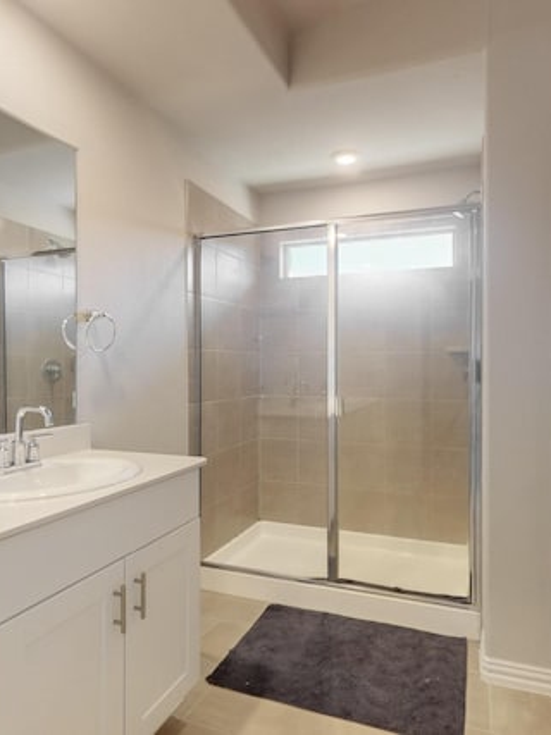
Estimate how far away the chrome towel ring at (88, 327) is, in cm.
199.6
